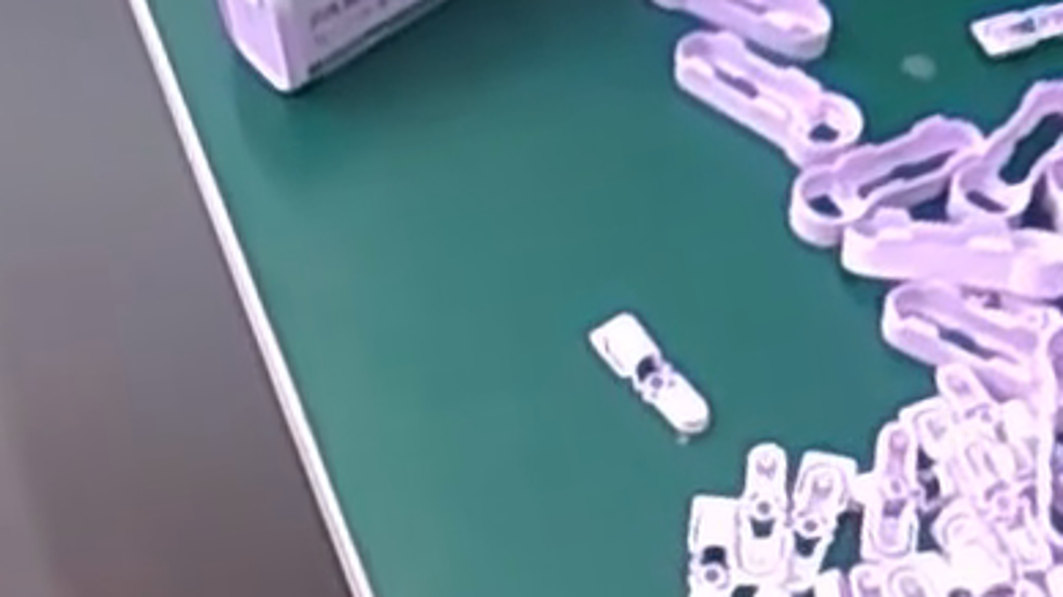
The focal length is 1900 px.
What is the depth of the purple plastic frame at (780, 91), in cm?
48.3
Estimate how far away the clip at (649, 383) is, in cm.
43.1
